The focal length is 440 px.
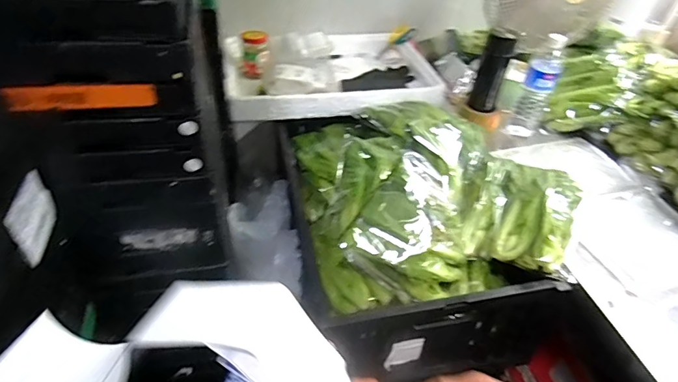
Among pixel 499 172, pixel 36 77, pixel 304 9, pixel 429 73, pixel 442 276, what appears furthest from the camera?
pixel 304 9

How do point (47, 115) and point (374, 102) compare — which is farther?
point (374, 102)

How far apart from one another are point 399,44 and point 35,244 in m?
1.06

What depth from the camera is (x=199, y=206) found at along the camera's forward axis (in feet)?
1.75

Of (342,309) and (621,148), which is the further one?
(621,148)

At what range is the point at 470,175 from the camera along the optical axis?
79.4 cm

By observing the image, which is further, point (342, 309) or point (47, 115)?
point (342, 309)

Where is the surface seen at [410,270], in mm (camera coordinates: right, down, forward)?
(108, 119, 659)

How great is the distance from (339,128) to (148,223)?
0.61 meters

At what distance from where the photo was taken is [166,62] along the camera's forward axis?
1.370ft

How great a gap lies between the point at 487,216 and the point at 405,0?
0.75 metres

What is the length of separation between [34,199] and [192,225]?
167 mm

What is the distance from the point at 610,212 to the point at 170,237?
785 mm

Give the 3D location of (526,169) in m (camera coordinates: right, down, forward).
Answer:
(0.330, -0.038, 0.770)

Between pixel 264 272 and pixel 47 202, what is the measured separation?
1.363 feet

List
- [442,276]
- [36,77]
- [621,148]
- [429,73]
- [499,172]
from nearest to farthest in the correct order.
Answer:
[36,77] → [442,276] → [499,172] → [621,148] → [429,73]

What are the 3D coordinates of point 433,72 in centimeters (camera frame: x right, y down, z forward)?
(23.3, -29.3, 108.7)

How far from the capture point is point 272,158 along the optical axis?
43.37 inches

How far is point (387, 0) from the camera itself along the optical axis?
3.943ft

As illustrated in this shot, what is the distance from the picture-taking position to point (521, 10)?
40.45 inches

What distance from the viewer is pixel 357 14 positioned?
122.9 centimetres

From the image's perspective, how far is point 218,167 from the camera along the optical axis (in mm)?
520

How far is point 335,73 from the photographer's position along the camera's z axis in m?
1.11
